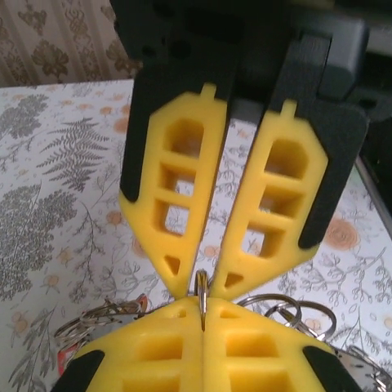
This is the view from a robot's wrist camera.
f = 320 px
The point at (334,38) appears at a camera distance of 3.2 inches.
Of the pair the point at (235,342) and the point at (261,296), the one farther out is the point at (261,296).
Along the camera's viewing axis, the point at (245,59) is 3.6 inches out.
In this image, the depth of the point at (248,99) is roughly 4.4 inches.
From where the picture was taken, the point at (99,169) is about 16.7 inches away.
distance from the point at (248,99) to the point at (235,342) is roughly 3.1 inches
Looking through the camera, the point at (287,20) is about 3.2 inches away.
